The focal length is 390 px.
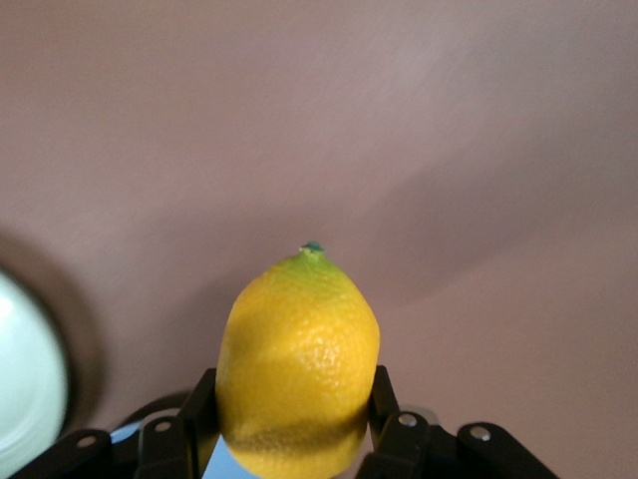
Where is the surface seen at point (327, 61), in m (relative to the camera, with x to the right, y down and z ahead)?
(0.004, -0.118, 0.253)

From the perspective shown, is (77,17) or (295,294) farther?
(77,17)

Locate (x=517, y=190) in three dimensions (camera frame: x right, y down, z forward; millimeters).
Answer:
(141, -36, 275)

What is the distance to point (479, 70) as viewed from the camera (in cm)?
25.8

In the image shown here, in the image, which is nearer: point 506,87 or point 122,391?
point 506,87

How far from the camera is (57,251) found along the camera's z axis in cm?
26.9

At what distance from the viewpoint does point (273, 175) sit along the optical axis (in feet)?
0.87

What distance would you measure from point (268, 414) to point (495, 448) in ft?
0.22

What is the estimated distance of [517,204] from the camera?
277 millimetres

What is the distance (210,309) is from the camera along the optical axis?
0.923 feet

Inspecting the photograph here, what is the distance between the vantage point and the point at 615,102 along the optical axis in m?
0.27

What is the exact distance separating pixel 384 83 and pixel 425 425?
8.51 inches

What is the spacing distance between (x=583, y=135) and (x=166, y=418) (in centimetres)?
30.6

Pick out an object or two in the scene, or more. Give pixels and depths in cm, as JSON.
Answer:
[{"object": "lemon", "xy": [299, 349], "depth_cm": 12.1}]

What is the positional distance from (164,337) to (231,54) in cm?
20.4

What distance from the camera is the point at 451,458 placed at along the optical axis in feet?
0.34

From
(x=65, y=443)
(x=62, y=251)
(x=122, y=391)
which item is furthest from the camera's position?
(x=122, y=391)

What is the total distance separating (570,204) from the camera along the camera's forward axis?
10.96 inches
